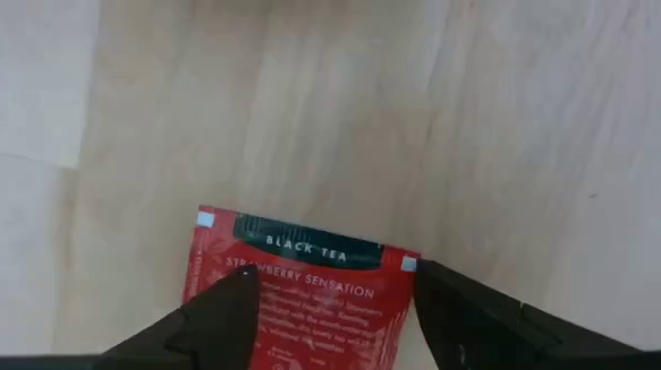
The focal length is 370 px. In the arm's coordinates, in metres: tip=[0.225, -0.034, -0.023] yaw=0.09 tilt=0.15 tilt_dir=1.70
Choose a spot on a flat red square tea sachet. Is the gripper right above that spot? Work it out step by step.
Flat red square tea sachet: pixel (298, 306)
Spot straight below the gripper: (335, 271)
Gap right in the picture ≈ -0.010 m
Gap up in the picture ≈ -0.005 m
Picture right, in the arm's axes = (cos(yaw), sin(yaw)) = (cos(0.09), sin(0.09)) = (0.996, 0.090)
Picture up, in the arm's axes = (-sin(yaw), cos(yaw)) = (-0.090, 0.996)
Move = gap right * picture right + gap up * picture up = -0.010 * (0.996, 0.090) + (-0.005) * (-0.090, 0.996) = (-0.010, -0.006) m
New position = tip + move = (0.225, -0.034) + (-0.010, -0.006) = (0.215, -0.040) m
Distance to move = sqrt((-0.010)^2 + (-0.006)^2) = 0.012 m
Lined up (within 0.02 m)? 0.012 < 0.02, so yes
